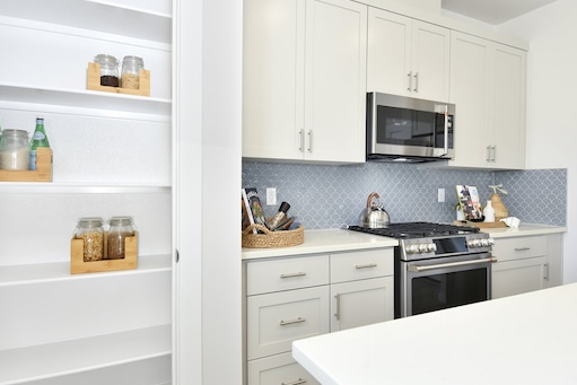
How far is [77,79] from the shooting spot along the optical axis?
187 centimetres

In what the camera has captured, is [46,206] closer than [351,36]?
Yes

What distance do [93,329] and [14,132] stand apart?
1.01 meters

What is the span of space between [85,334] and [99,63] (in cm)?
132

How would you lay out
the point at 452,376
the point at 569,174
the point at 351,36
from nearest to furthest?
the point at 452,376 < the point at 351,36 < the point at 569,174

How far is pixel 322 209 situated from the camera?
264 centimetres

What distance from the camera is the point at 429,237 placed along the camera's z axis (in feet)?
7.36

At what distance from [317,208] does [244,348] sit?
1111mm

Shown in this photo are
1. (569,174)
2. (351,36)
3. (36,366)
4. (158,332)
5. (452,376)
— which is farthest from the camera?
(569,174)

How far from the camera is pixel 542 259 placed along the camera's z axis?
2.84 metres

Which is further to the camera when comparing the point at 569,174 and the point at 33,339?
the point at 569,174

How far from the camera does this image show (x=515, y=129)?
311 centimetres

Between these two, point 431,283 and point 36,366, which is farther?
point 431,283

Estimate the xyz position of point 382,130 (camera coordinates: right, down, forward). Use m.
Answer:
(0.62, -0.41, 2.42)

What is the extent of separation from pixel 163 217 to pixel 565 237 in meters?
3.04

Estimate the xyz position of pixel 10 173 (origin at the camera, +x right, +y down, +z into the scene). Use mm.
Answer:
(-1115, -78, 1559)

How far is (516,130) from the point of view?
123 inches

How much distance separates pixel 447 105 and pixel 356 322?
1.69 metres

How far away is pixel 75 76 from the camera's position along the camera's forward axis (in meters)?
1.86

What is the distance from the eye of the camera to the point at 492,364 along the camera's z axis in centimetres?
68

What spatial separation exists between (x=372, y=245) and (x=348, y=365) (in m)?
1.45

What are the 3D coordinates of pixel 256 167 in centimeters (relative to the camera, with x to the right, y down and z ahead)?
(-20, -16, 244)

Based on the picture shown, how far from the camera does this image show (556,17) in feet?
9.79
